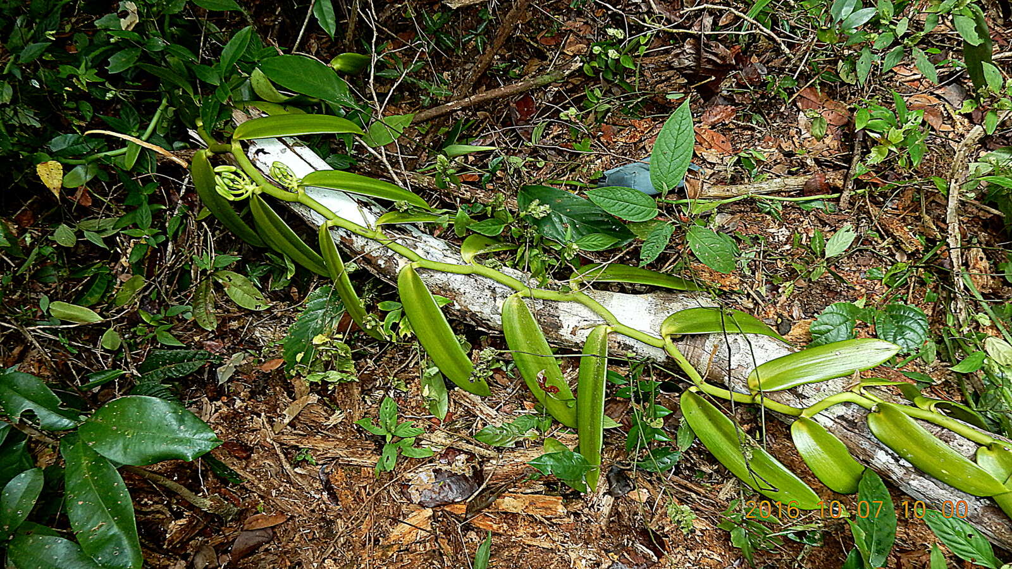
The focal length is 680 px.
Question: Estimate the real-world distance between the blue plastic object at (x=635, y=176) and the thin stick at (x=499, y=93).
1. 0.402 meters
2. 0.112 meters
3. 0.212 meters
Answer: 3

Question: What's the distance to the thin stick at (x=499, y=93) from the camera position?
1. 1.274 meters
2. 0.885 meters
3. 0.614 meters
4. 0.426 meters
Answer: 2

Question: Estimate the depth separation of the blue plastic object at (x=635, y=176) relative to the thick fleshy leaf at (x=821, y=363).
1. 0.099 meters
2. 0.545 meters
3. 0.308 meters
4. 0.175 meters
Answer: 4

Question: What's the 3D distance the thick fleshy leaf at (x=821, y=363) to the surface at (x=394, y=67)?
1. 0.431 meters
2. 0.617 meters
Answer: 2

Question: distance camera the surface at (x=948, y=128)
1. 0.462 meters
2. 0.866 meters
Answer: 2

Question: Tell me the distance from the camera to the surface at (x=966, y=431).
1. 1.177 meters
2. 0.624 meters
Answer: 2

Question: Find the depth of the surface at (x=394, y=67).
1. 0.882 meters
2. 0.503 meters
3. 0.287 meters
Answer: 1

